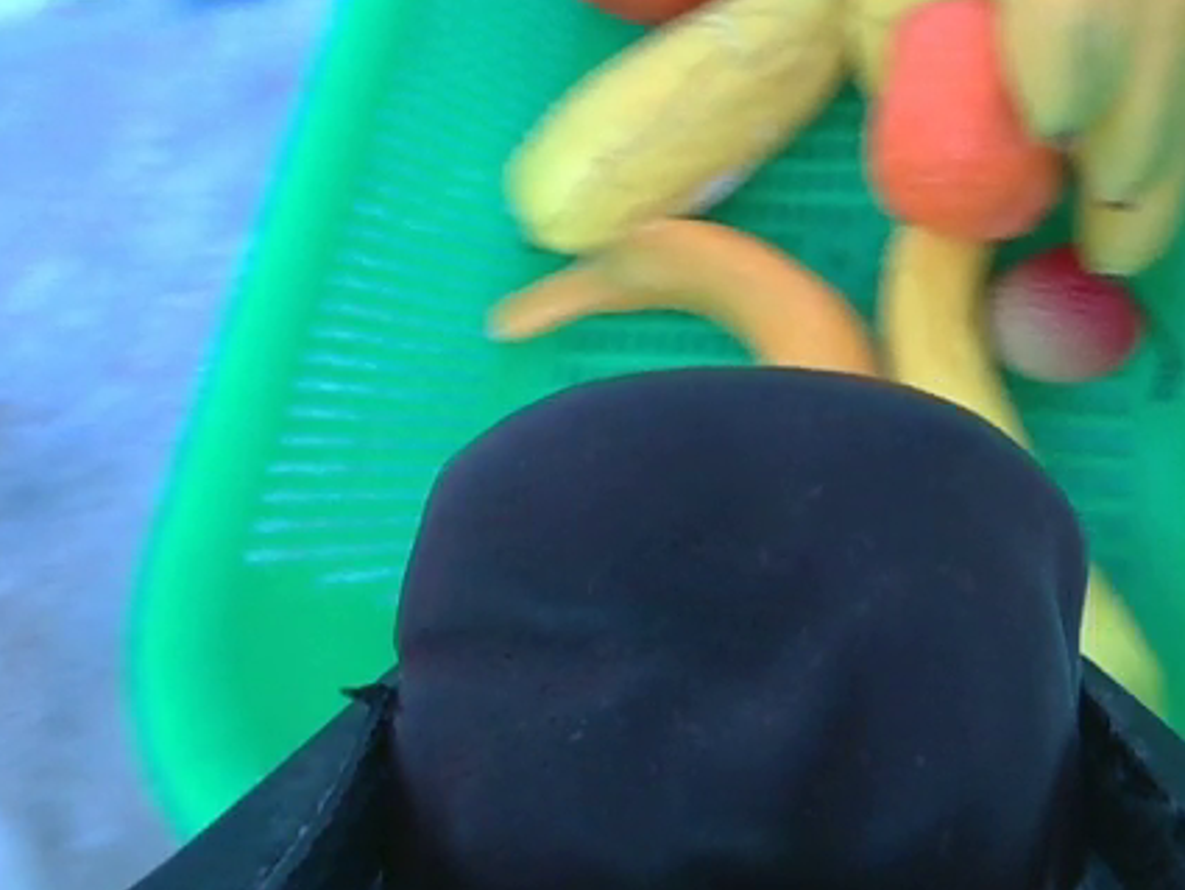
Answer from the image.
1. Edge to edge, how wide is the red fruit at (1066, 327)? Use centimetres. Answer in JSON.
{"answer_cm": 3.8}
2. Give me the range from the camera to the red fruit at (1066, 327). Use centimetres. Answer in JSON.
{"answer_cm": 28.4}
